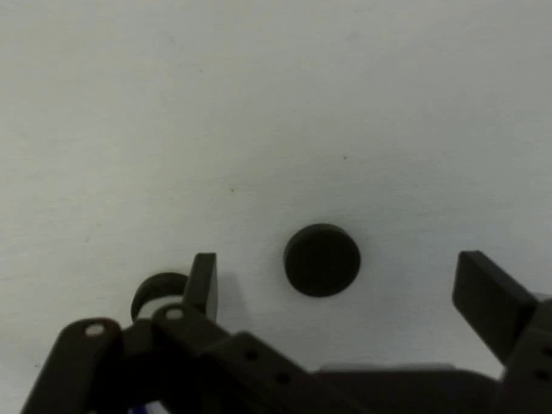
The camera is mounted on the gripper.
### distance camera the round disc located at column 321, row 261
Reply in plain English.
The range from the camera to the round disc located at column 321, row 261 is 180 mm.

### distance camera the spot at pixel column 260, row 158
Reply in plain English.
The range from the camera to the spot at pixel column 260, row 158 is 170 mm.

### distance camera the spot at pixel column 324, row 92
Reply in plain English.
The range from the camera to the spot at pixel column 324, row 92 is 164 mm.

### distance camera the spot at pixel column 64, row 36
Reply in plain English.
The range from the camera to the spot at pixel column 64, row 36 is 149 mm.

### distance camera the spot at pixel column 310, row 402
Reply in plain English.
The range from the camera to the spot at pixel column 310, row 402 is 78 mm.

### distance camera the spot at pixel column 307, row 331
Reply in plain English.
The range from the camera to the spot at pixel column 307, row 331 is 201 mm.

